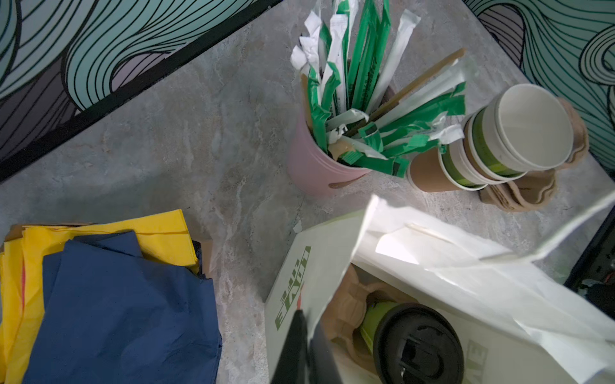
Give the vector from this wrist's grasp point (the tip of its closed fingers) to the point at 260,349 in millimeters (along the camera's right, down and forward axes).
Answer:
(-60, 153, 216)

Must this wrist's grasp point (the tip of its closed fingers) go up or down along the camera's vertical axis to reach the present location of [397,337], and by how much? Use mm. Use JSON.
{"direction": "down", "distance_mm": 75}

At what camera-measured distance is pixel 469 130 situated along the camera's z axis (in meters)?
0.248

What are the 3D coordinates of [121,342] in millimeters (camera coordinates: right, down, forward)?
(-198, 148, 235)

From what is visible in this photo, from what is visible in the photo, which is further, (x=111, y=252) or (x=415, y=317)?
(x=111, y=252)

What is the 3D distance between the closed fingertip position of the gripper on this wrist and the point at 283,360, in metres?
0.029

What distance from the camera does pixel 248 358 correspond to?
0.306m

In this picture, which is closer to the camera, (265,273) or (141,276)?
(141,276)

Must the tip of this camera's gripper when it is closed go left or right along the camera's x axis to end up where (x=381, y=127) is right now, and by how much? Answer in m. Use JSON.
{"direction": "right", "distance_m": 0.082}

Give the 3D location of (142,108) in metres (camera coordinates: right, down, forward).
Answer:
(-0.248, -0.129, 0.333)

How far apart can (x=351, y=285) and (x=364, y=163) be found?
16.8 cm

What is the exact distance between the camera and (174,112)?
339mm

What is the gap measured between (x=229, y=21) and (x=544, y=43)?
651mm

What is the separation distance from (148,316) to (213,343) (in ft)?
0.259

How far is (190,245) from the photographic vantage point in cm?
25.5

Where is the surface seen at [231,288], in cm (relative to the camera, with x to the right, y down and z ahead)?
(-10.4, 12.5, 31.6)

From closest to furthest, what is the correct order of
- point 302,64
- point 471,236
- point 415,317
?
point 471,236 < point 302,64 < point 415,317

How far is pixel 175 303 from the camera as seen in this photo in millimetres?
258

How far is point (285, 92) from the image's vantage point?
1.216 feet

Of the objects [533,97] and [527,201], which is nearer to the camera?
[533,97]

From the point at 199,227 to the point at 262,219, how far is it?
0.092 m

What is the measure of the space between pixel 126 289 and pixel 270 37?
0.414m

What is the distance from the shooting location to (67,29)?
0.855 feet

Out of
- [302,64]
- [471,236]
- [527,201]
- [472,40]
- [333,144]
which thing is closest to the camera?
[471,236]

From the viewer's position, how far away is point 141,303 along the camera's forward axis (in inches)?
9.71

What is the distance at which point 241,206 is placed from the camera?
33.4 centimetres

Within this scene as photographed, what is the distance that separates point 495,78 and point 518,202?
27.0 centimetres
